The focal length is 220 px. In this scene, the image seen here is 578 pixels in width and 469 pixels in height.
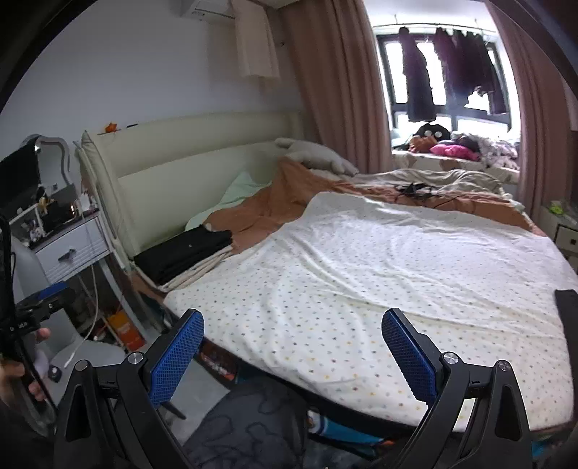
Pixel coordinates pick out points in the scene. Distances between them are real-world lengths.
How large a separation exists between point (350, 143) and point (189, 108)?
1.283 m

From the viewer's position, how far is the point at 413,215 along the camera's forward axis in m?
0.798

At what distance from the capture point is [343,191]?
3.510 ft

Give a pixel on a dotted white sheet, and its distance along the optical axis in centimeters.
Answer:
(379,281), 49.2 centimeters

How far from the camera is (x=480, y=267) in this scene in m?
0.447

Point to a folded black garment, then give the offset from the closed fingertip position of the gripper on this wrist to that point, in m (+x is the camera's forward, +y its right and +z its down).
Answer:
[186,253], offset (0.540, -0.338, -0.023)

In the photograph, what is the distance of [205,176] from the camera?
4.033 feet

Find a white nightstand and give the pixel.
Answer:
[68,248]

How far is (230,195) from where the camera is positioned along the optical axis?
1.269 m

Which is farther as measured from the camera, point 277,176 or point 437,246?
point 277,176

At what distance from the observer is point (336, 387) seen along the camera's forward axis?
0.301m

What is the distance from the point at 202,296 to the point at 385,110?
1793mm

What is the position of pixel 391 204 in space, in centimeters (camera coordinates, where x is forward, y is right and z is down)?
(90.4, 44.5, -20.0)

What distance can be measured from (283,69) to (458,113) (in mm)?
1885

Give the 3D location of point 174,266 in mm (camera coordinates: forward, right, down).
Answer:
(620, -358, 53)

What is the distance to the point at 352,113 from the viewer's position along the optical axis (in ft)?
5.033

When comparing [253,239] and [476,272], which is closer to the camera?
[476,272]

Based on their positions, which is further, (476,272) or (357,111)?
(357,111)

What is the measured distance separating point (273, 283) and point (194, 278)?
25.8cm

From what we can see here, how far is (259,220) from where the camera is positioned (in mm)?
976
